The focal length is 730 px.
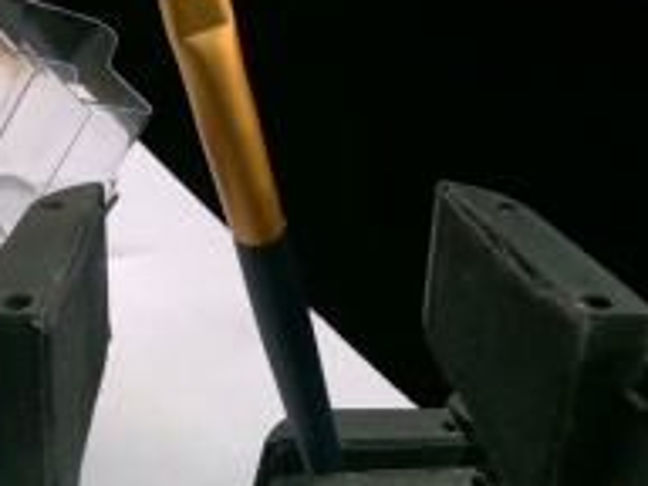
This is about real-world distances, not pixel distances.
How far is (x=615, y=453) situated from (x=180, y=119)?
1133 mm

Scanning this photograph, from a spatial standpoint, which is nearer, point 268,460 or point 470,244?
point 470,244

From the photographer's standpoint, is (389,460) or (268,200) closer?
(268,200)

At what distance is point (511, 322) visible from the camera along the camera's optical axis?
0.087 meters

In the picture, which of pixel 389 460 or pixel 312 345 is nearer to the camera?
pixel 312 345

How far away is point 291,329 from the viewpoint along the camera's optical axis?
107 millimetres

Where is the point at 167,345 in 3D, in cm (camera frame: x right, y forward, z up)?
(-7.7, 35.1, -5.0)

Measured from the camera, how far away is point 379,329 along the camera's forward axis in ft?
3.430

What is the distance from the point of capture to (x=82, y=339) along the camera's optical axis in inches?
3.24

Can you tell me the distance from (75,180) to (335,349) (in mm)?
208

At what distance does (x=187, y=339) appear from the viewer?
36.7cm

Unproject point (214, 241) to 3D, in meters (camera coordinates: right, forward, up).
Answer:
(-0.074, 0.484, 0.001)

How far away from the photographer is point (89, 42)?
13.55 inches

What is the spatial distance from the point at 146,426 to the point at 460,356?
0.222 metres

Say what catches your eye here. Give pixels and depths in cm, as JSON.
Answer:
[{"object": "makeup brush", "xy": [231, 143], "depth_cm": 8.8}]

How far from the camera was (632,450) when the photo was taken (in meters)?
0.078

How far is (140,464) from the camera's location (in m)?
0.276

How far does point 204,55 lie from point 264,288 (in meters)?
0.035
